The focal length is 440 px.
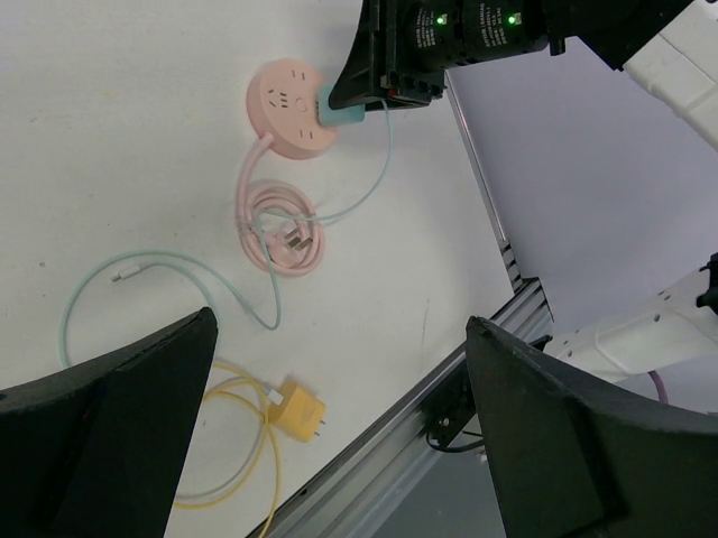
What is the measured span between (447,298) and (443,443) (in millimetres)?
194

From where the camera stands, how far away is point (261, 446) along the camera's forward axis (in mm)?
411

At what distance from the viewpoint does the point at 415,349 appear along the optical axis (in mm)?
569

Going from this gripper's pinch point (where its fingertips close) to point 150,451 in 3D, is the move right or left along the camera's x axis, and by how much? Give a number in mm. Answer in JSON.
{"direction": "left", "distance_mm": 43}

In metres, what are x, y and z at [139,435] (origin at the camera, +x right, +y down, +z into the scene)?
(-0.049, 0.037, 0.098)

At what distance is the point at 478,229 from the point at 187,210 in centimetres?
46.7

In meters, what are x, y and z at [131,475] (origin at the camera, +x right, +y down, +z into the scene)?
(-0.049, 0.045, 0.095)

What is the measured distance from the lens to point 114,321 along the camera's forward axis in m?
0.346

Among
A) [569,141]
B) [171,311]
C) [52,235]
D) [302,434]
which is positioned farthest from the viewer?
[569,141]

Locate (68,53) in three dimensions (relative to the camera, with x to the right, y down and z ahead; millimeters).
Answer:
(-233, -177, 350)

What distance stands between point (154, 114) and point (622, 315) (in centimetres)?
51.4

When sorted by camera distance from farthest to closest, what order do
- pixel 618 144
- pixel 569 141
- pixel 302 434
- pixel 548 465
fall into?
pixel 569 141 > pixel 618 144 > pixel 302 434 > pixel 548 465

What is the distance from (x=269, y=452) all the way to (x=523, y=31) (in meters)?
0.409

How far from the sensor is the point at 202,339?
0.137 metres

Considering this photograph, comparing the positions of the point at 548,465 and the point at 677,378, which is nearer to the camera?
the point at 548,465

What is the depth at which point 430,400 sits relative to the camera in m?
0.567

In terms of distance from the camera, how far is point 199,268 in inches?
15.63

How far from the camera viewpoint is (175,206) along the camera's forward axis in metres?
0.390

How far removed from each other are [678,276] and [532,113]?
33.2cm

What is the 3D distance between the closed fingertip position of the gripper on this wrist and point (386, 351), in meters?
0.396

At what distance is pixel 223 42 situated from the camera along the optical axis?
446 millimetres

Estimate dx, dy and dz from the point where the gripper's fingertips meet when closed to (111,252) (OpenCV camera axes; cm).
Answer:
(-19.2, -3.3, 20.2)

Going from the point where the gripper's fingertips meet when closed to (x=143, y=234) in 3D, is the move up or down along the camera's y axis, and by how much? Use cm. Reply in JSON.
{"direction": "up", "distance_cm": 4.9}

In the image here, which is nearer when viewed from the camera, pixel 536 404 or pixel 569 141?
pixel 536 404

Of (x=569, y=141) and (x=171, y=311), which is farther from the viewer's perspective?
(x=569, y=141)

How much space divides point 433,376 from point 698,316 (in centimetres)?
30.3

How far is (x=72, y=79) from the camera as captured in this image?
1.147 feet
